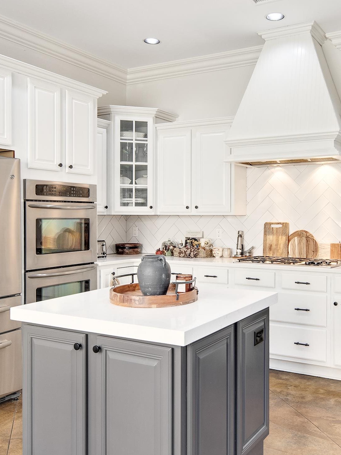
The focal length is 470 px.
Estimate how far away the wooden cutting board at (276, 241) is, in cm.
463.3
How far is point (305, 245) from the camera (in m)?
4.504
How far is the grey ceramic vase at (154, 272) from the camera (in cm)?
222.7
